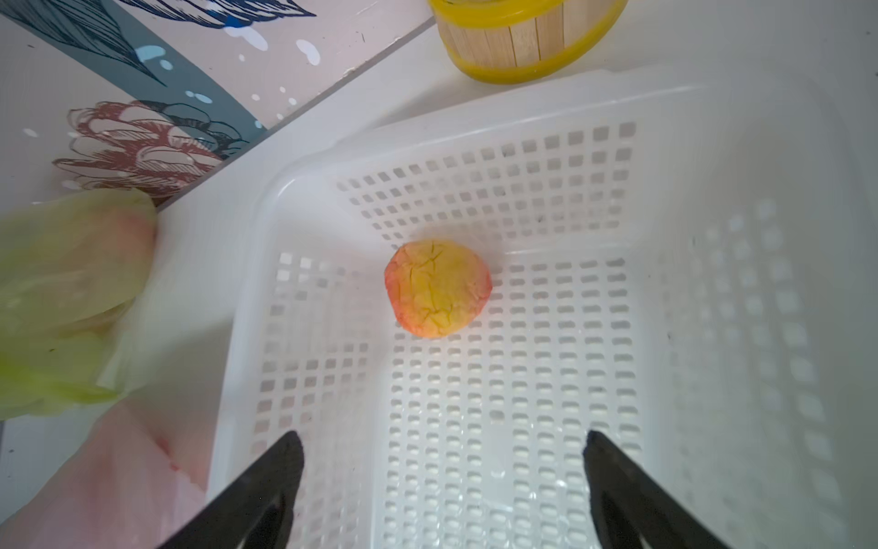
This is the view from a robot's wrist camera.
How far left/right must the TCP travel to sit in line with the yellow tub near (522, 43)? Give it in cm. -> right 5.7 centimeters
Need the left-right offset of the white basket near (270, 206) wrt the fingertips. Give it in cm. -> left 10.8 centimeters
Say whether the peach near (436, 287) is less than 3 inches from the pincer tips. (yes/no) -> no
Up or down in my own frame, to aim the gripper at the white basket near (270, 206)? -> up
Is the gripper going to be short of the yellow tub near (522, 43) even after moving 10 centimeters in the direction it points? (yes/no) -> yes
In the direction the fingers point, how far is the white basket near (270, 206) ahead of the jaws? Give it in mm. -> 127 millimeters
